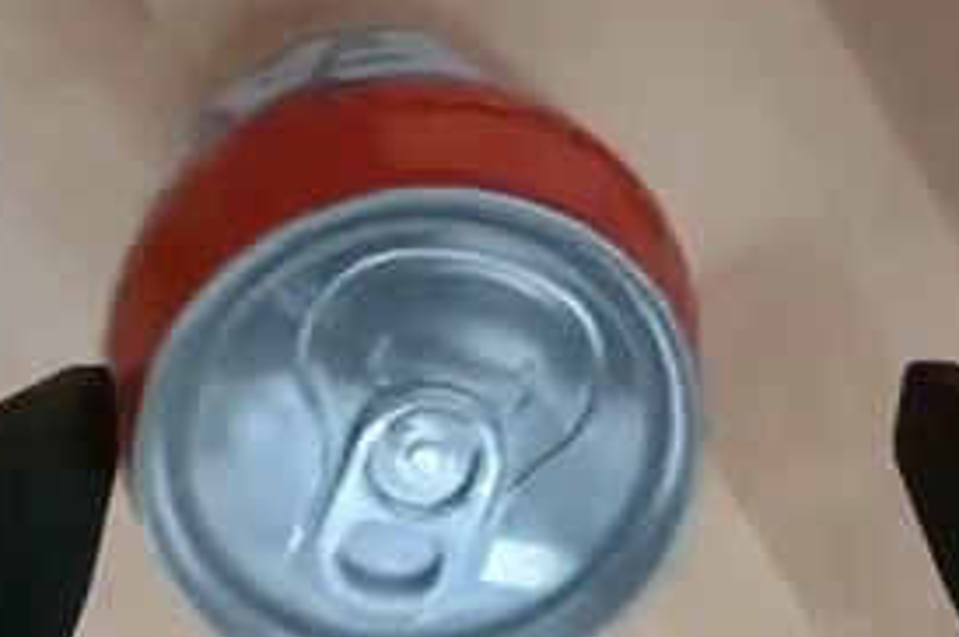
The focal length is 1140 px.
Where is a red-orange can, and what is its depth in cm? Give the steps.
Pixel: (404, 341)
Edge pixels: (140, 232), (674, 531)
Size in pixels = sqrt((674 - 140)^2 + (531 - 232)^2) = 612 px
Physical size: about 6.2 cm
Distance = focal length * physical size / size in pixels = 1140 * 6.2 / 612 = 11.5 cm
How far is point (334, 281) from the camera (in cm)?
10.5
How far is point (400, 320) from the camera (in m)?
0.11
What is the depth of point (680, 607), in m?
0.26
